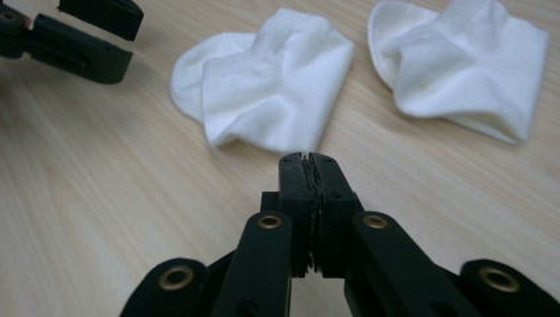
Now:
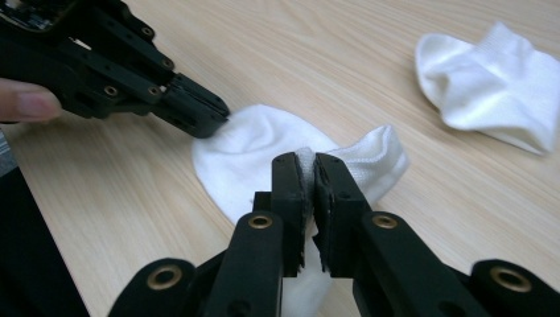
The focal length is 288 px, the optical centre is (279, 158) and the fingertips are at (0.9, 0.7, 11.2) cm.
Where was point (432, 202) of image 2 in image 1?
[381, 206]
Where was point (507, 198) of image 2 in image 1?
[473, 198]
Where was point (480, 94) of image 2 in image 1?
[442, 72]
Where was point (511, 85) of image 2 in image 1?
[481, 60]
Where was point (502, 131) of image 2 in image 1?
[469, 117]
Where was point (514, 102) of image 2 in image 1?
[483, 81]
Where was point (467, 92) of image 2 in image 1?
[426, 70]
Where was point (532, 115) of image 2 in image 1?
[505, 96]
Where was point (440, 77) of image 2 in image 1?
[395, 52]
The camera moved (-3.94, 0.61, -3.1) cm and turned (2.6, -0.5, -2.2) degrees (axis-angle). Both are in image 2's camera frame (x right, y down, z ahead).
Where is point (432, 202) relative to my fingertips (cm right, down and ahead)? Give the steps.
Same point in image 1: (381, 206)
Lens distortion: small
Corrected for the turn = (381, 206) rotated by (-2.6, 0.5, 2.2) degrees = (383, 224)
Disparity in x = 383 - 432 = -49 px
Pixels from centre = 383 - 279 = 104 px
Depth = (focal length * move right - pixels from centre * move ahead) / disparity = (288 * (-3.94) - 104 * (-3.1)) / (-49) = (-1134.72 - (-322.4)) / (-49) = -812.32 / (-49) = 16.6 cm
Right of the camera = (x - centre x) * depth / focal length = (432 - 279) * 16.6 / 288 = 8.8 cm
Down from the camera = (y - centre y) * depth / focal length = (202 - 158) * 16.6 / 288 = 2.5 cm
From the fingertips = (right, down, depth) - fingertips = (8.8, 2.5, 16.6) - (0.9, 0.7, 11.2) = (7.9, 1.8, 5.4) cm
Is that point where the fingertips would close? no
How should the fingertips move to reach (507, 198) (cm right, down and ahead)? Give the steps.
Same point in image 1: (473, 198)
Lens distortion: small
Corrected for the turn = (473, 198) rotated by (-2.6, 0.5, 2.2) degrees = (476, 219)
Disparity in x = 476 - 507 = -31 px
Pixels from centre = 476 - 279 = 197 px
Depth = (focal length * move right - pixels from centre * move ahead) / disparity = (288 * (-3.94) - 197 * (-3.1)) / (-31) = (-1134.72 - (-610.7)) / (-31) = -524.02 / (-31) = 16.9 cm
Right of the camera: about 13.6 cm
Down from the camera: about 2.4 cm
From the fingertips = (right, down, depth) - fingertips = (13.6, 2.4, 16.9) - (0.9, 0.7, 11.2) = (12.7, 1.7, 5.7) cm
Is that point where the fingertips would close? no
